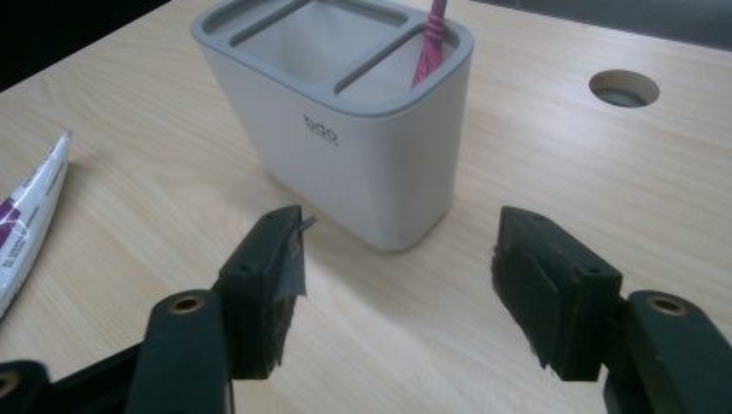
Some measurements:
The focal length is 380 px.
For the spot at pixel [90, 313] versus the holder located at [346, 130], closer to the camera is the holder located at [346, 130].
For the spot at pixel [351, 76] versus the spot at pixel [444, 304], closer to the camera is the spot at pixel [351, 76].
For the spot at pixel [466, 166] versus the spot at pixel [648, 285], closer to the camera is the spot at pixel [648, 285].
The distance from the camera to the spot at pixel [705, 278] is 0.203 m.
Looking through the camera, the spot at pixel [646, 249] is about 0.217 m away.
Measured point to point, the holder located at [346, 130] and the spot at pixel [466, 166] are 0.142 m apart.
